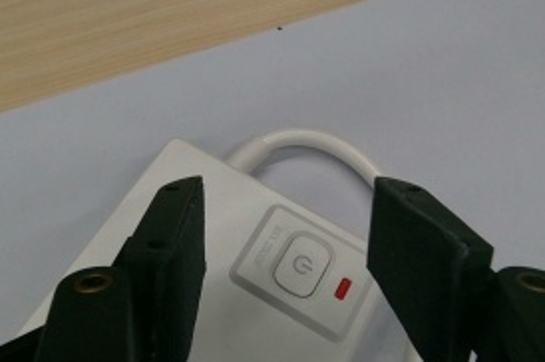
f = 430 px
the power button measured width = 13 mm.
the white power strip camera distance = 127 mm.
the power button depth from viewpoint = 131 mm.
